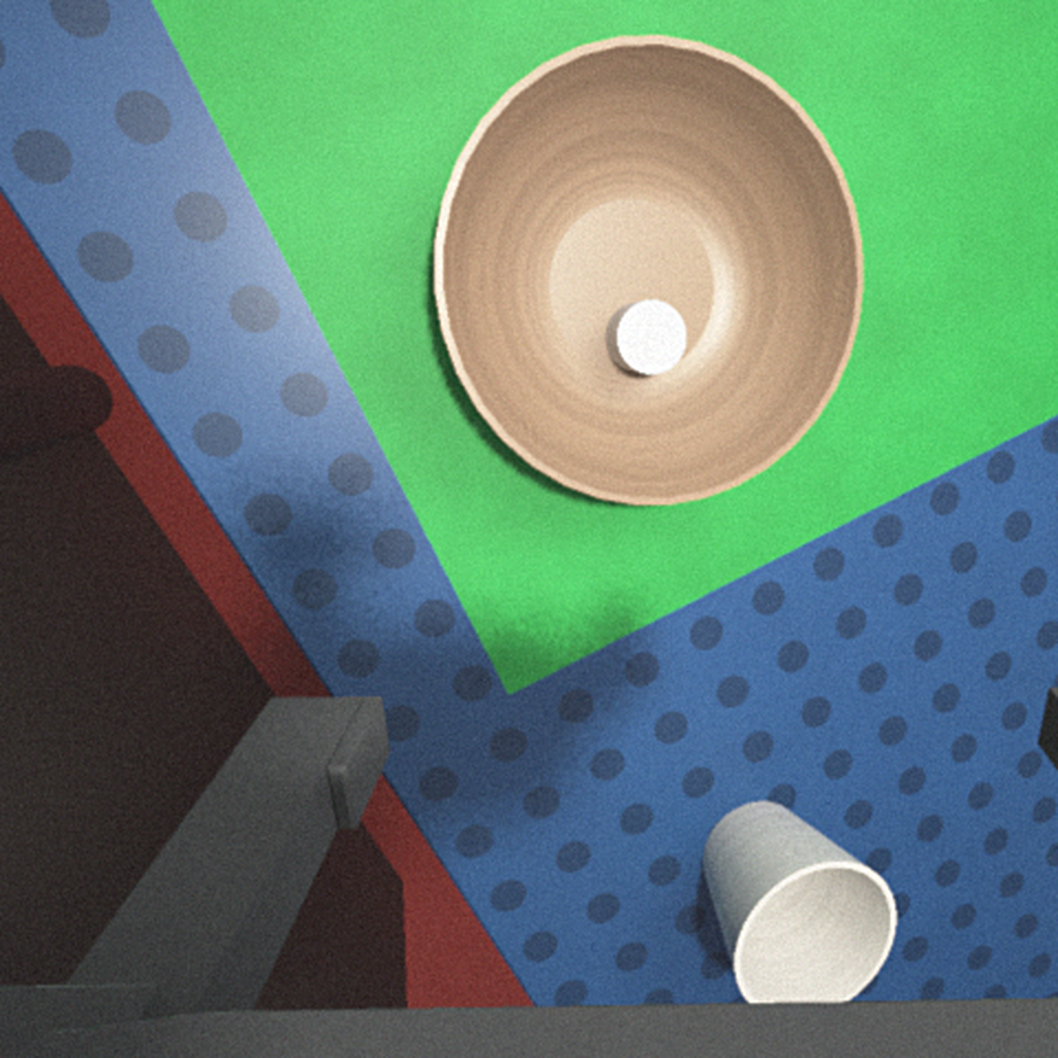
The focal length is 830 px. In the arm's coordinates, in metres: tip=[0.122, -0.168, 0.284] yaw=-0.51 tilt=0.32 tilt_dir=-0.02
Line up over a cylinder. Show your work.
Cylinder: at (646, 336)
Spot straight below the gripper: (483, 445)
Offset right in the picture ~ 0.070 m
Offset up in the picture ~ 0.048 m
Picture right, in the arm's axes = (cos(yaw), sin(yaw)) = (cos(-0.51), sin(-0.51)) = (0.873, -0.488)
Picture up, in the arm's axes = (-sin(yaw), cos(yaw)) = (0.488, 0.873)
Move = offset right * picture right + offset up * picture up = 0.070 * (0.873, -0.488) + 0.048 * (0.488, 0.873) = (0.085, 0.008) m
New position = tip + move = (0.122, -0.168) + (0.085, 0.008) = (0.207, -0.160) m
Length of the move = sqrt(0.085**2 + 0.008**2) = 0.085 m
Lined up before the move (within 0.02 m)? 0.085 >= 0.02, so no
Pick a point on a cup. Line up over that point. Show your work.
Cup: at (803, 920)
Spot straight below the gripper: (483, 445)
Offset right in the picture ~ 0.158 m
Offset up in the picture ~ -0.268 m
Picture right, in the arm's axes = (cos(yaw), sin(yaw)) = (cos(-0.51), sin(-0.51)) = (0.873, -0.488)
Picture up, in the arm's axes = (-sin(yaw), cos(yaw)) = (0.488, 0.873)
Move = offset right * picture right + offset up * picture up = 0.158 * (0.873, -0.488) + (-0.268) * (0.488, 0.873) = (0.007, -0.311) m
New position = tip + move = (0.122, -0.168) + (0.007, -0.311) = (0.129, -0.479) m
Length of the move = sqrt(0.007**2 + (-0.311)**2) = 0.311 m
Lined up before the move (within 0.02 m)? 0.311 >= 0.02, so no
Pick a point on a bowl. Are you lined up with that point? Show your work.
Bowl: at (633, 221)
Spot straight below the gripper: (483, 445)
Offset right in the picture ~ 0.072 m
Offset up in the picture ~ 0.099 m
Picture right, in the arm's axes = (cos(yaw), sin(yaw)) = (cos(-0.51), sin(-0.51)) = (0.873, -0.488)
Picture up, in the arm's axes = (-sin(yaw), cos(yaw)) = (0.488, 0.873)
Move = offset right * picture right + offset up * picture up = 0.072 * (0.873, -0.488) + 0.099 * (0.488, 0.873) = (0.111, 0.051) m
New position = tip + move = (0.122, -0.168) + (0.111, 0.051) = (0.233, -0.117) m
Length of the move = sqrt(0.111**2 + 0.051**2) = 0.122 m
Lined up (within 0.02 m)? 0.122 >= 0.02, so no
